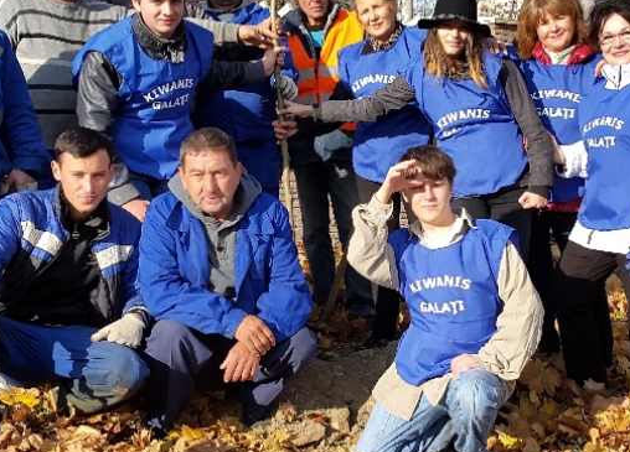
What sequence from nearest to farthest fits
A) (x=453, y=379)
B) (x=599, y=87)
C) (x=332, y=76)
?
(x=453, y=379) < (x=599, y=87) < (x=332, y=76)

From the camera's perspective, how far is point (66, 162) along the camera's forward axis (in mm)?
3931

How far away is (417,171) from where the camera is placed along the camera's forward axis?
3.66 m

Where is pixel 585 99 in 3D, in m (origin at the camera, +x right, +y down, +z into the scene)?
(1.29, -0.60, 4.37)

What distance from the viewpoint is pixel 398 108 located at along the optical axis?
481 centimetres

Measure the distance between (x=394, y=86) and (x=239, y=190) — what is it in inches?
42.5

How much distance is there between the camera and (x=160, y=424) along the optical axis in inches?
159

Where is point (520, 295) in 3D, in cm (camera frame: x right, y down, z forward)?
(80, 27, 358)

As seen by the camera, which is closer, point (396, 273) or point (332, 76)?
point (396, 273)

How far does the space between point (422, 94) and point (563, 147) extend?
0.75 metres

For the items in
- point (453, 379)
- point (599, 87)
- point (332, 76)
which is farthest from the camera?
point (332, 76)

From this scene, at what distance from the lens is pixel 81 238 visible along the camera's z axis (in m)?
4.09

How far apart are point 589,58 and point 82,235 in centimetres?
259

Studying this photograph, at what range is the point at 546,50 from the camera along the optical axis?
15.2 ft

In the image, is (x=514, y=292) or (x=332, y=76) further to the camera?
(x=332, y=76)

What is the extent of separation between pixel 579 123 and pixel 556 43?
16.4 inches

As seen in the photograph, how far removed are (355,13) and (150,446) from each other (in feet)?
9.51

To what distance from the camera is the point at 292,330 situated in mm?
4127

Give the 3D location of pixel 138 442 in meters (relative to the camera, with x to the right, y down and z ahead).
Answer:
(-0.74, 0.90, 3.86)

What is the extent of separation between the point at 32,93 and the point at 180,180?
59.5 inches

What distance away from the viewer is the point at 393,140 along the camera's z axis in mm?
5009

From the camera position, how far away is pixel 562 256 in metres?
4.46
